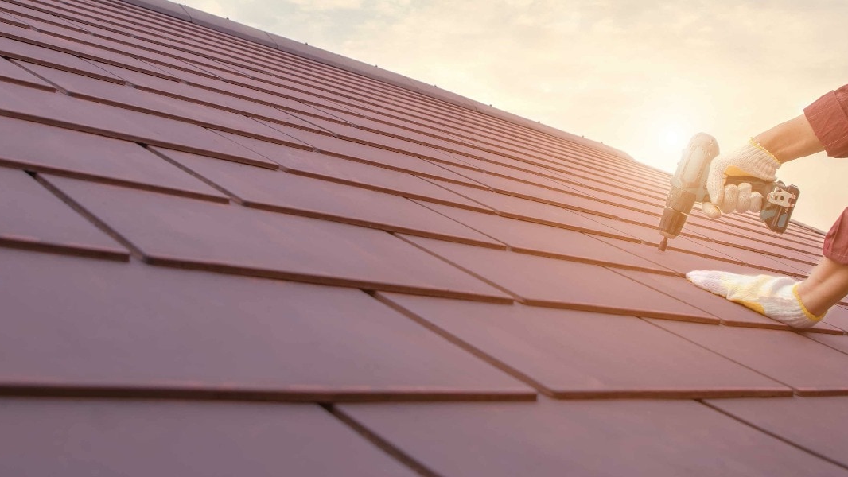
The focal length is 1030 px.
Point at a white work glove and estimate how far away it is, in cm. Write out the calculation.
Position in the image: (760, 296)
Opposite edges: (684, 274), (822, 317)
Apparent size = √((822 − 684)² + (317 − 274)²) = 145 px
Actual size ≈ 18.0 cm
Depth = focal length × actual size ÷ apparent size = 1030 × 18.0 ÷ 145 = 127.9 cm
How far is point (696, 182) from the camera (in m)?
1.469
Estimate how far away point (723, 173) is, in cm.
145.5
